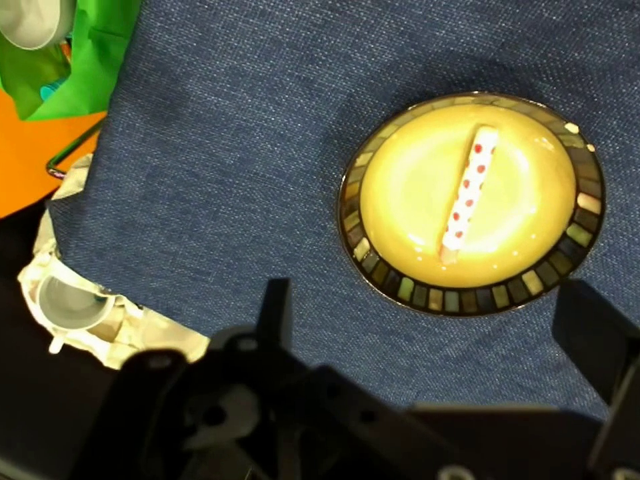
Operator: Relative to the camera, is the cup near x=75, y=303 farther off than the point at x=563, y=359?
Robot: Yes
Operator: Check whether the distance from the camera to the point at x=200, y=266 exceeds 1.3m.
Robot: No
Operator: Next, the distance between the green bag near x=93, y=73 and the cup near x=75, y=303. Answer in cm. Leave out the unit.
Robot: 41.9
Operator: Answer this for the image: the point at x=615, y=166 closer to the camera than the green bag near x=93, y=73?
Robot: Yes
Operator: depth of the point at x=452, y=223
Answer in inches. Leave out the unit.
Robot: 16.3
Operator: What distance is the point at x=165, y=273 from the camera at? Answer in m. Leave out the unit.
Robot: 0.517
